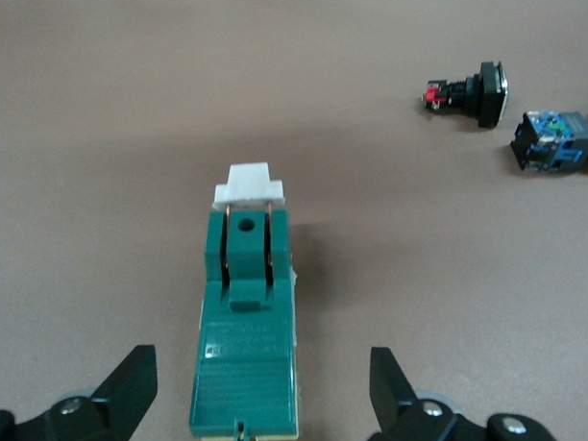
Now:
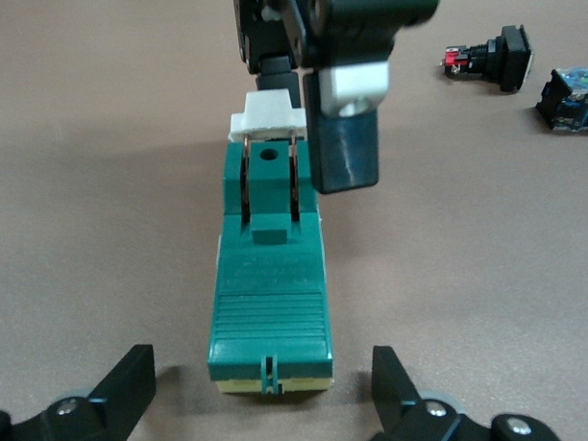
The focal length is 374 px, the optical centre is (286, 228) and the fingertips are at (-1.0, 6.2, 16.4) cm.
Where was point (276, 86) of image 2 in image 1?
[256, 160]
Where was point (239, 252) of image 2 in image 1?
[219, 319]
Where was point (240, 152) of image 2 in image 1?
[222, 221]
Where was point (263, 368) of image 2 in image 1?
[235, 431]
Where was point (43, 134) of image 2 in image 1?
[44, 180]
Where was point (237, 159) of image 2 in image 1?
[219, 229]
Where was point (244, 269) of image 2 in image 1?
[222, 336]
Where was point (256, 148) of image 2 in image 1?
[235, 217]
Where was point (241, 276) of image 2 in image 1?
[219, 343]
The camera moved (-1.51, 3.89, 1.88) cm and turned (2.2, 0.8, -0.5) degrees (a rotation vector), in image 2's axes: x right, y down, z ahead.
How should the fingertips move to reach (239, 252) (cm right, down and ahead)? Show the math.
Match in image 1: (219, 319)
Lens distortion: small
With the camera's turn undone = (219, 319) rotated by (-2.2, -0.8, 0.5) degrees = (212, 334)
Disparity in y = 334 - 252 = 82 px
Pixels from centre = 334 - 228 = 106 px
Depth = (focal length · move down - pixels from centre · move ahead) / disparity = (374 · 3.89 - 106 · 1.88) / 82 = (1454.86 - 199.28) / 82 = 1255.58 / 82 = 15.3 cm
Right of the camera = (x - centre x) · depth / focal length = (239 - 286) · 15.3 / 374 = -1.9 cm
Down from the camera = (y - centre y) · depth / focal length = (252 - 228) · 15.3 / 374 = 1.0 cm
From the fingertips = (right, down, depth) - fingertips = (-1.9, 1.0, 15.3) - (-1.0, 6.2, 16.4) = (-0.9, -5.2, -1.1) cm
Would the fingertips close on that exact spot? no
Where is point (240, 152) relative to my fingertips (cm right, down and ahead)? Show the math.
Match in image 1: (222, 221)
Lens distortion: small
With the camera's turn undone = (222, 221) rotated by (-2.2, -0.8, 0.5) degrees = (217, 235)
Disparity in y = 235 - 152 = 83 px
Pixels from centre = 235 - 228 = 7 px
Depth = (focal length · move down - pixels from centre · move ahead) / disparity = (374 · 3.89 - 7 · 1.88) / 83 = (1454.86 - 13.16) / 83 = 1441.7 / 83 = 17.4 cm
Right of the camera = (x - centre x) · depth / focal length = (240 - 286) · 17.4 / 374 = -2.1 cm
Down from the camera = (y - centre y) · depth / focal length = (152 - 228) · 17.4 / 374 = -3.5 cm
From the fingertips = (right, down, depth) - fingertips = (-2.1, -3.5, 17.4) - (-1.0, 6.2, 16.4) = (-1.1, -9.7, 1.0) cm
Would the fingertips close on that exact spot? no
